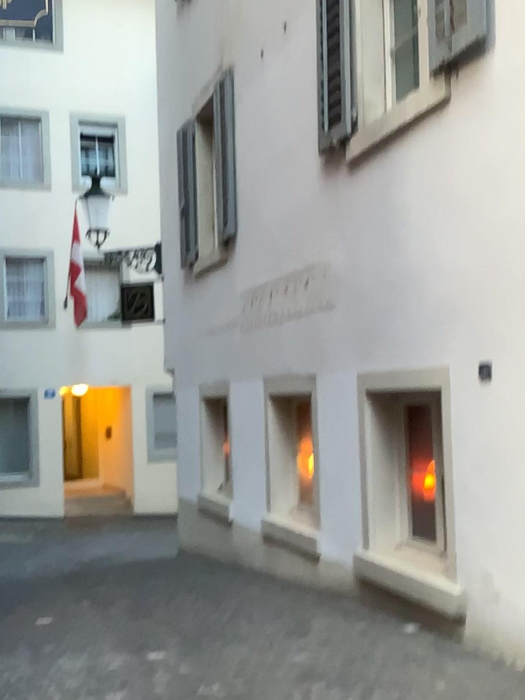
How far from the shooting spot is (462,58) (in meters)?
4.82

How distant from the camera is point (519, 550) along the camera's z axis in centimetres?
433

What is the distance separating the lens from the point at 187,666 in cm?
466

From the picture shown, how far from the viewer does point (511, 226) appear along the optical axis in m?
4.39

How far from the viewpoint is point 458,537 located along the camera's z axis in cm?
492

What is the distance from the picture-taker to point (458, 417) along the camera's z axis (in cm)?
492

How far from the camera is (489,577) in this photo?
4608mm

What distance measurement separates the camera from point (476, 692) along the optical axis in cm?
400
